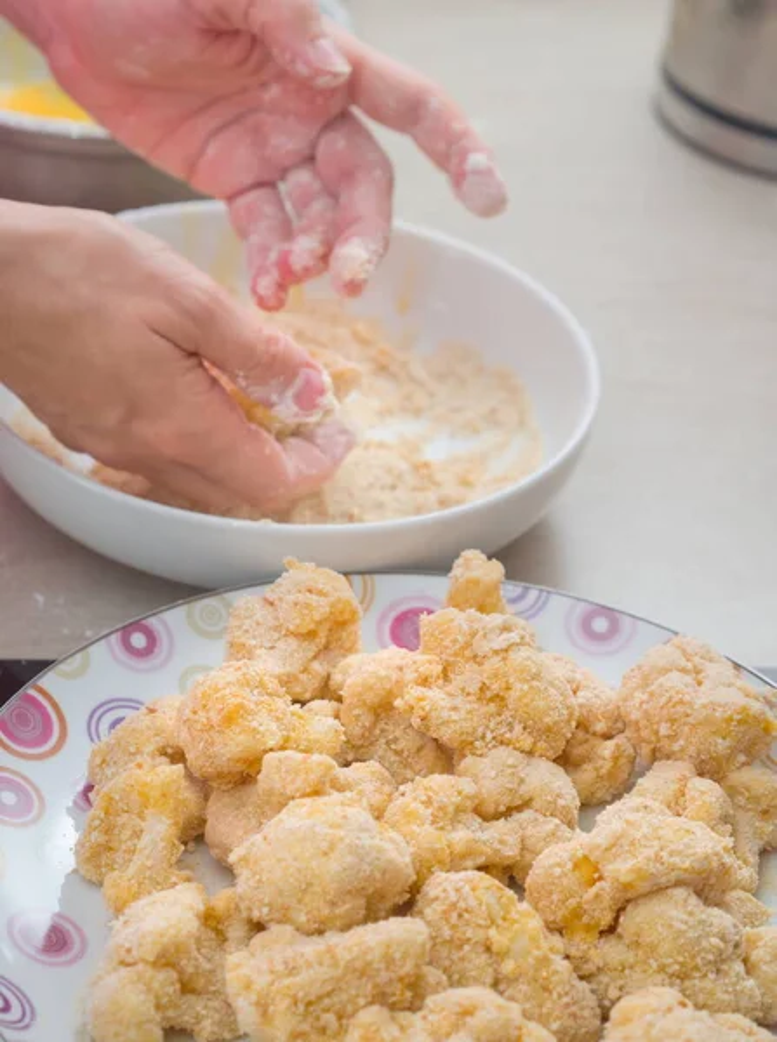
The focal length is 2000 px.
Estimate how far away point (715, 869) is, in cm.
52.1
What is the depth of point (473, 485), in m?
0.702
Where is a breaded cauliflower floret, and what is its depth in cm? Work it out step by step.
Pixel: (327, 978)
Edges: (230, 997), (428, 957)
Span in the image = √((428 - 230)² + (997 - 957)²) = 202 px
True span ≈ 5.0 cm
Distance from the camera = focal length × true span / span in the image = 2000 × 5.0 / 202 = 49.5 cm
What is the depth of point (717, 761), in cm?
56.3
